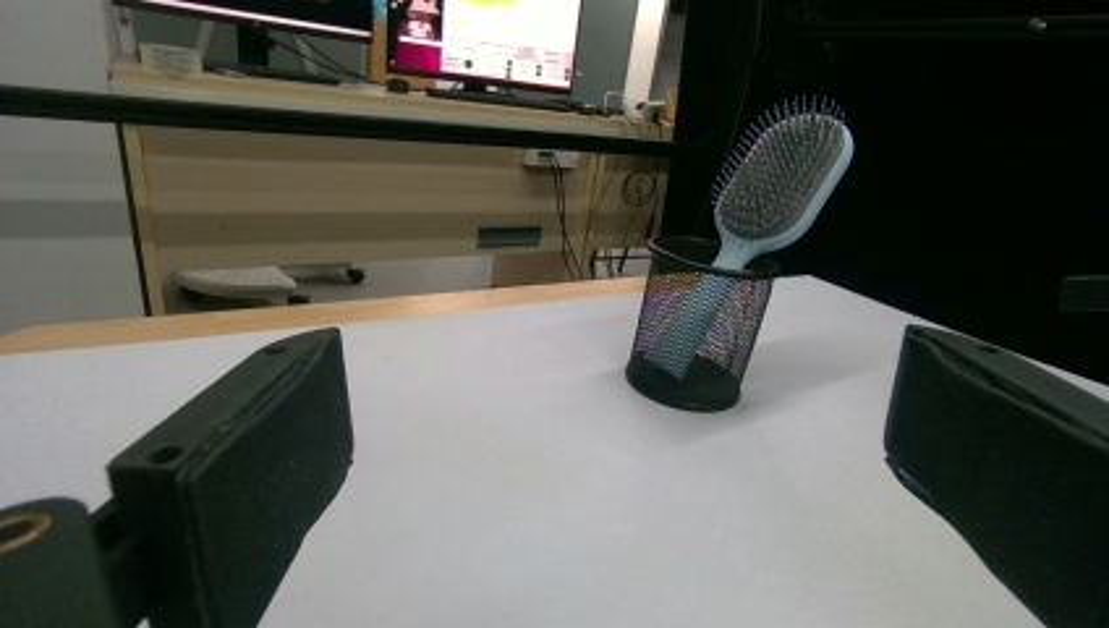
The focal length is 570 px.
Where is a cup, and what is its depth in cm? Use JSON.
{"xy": [702, 307], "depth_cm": 35.9}
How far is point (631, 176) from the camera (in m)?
1.792
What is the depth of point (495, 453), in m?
0.309
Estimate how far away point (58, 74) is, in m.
1.010
